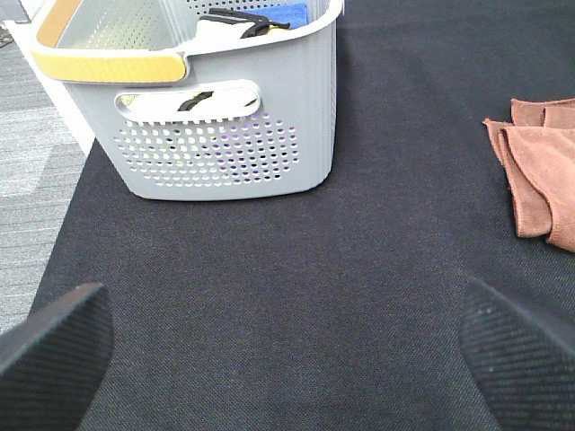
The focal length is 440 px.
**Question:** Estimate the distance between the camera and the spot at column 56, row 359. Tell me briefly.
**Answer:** About 9.2 cm from the camera.

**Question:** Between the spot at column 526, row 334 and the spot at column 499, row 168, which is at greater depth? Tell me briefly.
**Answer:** It's the spot at column 499, row 168.

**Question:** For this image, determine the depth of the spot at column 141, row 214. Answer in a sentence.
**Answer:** The camera is 48.0 cm from the spot at column 141, row 214.

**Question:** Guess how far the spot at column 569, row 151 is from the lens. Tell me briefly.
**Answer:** Estimated at 44.4 cm.

